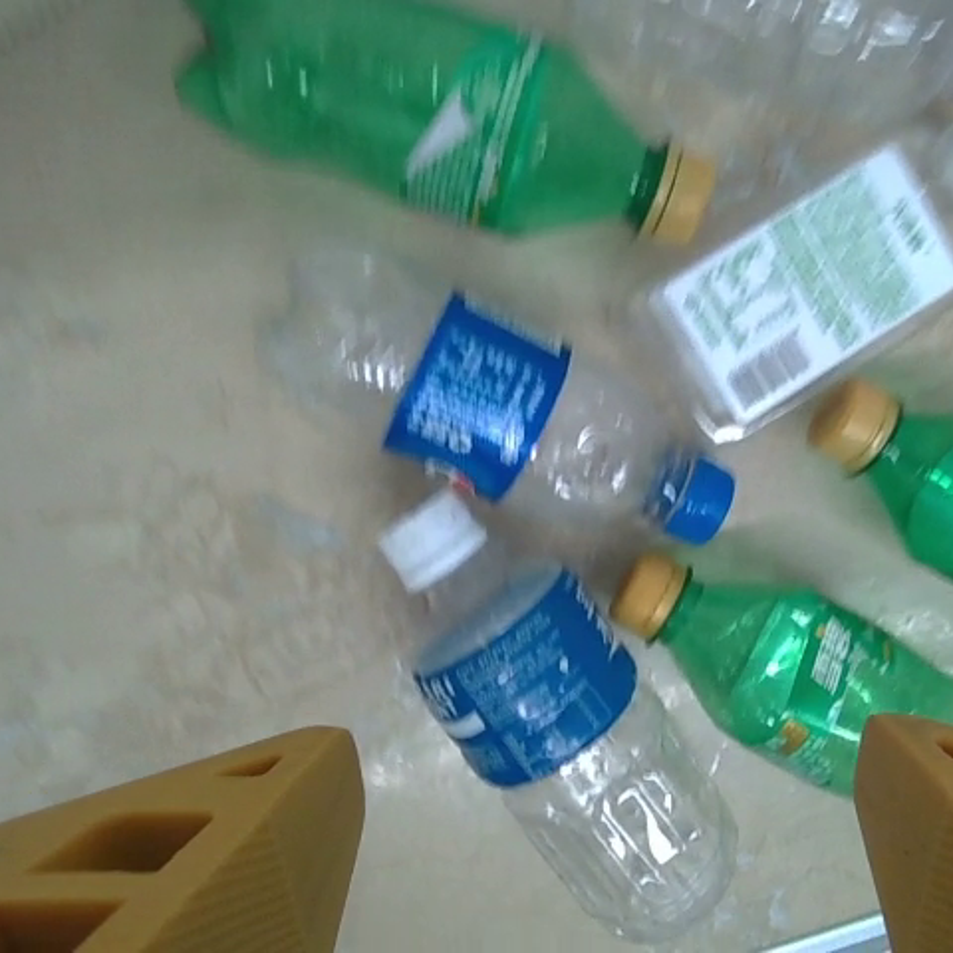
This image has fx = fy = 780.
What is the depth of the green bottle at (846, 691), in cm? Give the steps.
Physical size ≈ 5.8 cm
Opposite edges: (799, 777), (881, 630)
Size in the image = sqrt((881 - 799)^2 + (777 - 630)^2) = 168 px
Depth = focal length * physical size / size in the image = 780 * 5.8 / 168 = 26.9 cm
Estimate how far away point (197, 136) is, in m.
0.260
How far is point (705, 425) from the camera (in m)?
0.264
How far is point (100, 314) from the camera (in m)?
0.263
